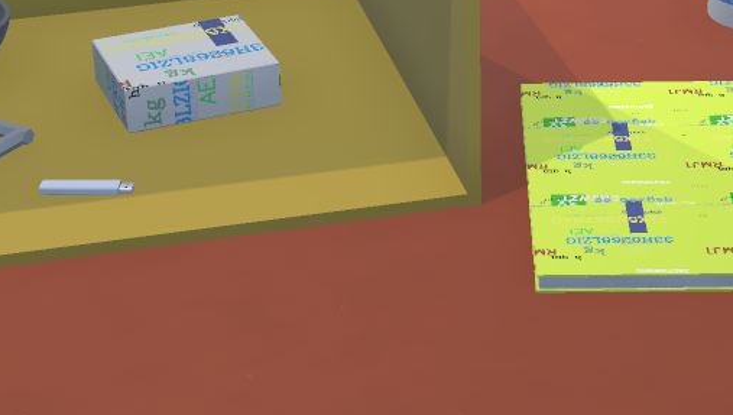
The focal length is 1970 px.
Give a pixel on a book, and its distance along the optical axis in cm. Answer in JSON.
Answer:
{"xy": [675, 190], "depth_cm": 99.3}

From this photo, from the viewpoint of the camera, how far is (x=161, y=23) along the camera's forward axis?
1.212 m

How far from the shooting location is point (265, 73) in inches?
42.90

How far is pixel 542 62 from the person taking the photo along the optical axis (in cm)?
115.9

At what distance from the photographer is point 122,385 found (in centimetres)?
86.9

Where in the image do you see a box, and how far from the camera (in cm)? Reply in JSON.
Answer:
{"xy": [185, 73], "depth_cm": 108.1}

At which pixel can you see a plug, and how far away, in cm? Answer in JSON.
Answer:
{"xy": [84, 187], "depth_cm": 101.1}

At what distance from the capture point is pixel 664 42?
1.179m

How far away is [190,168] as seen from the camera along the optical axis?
103.7 cm
